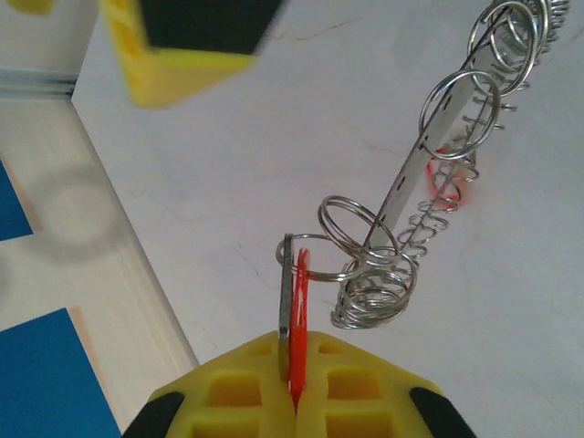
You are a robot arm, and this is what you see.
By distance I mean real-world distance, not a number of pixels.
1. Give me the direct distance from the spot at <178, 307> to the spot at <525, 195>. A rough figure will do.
49 cm
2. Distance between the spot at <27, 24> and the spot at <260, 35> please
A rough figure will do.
65 cm
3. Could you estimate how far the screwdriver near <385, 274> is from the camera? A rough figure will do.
not in this picture
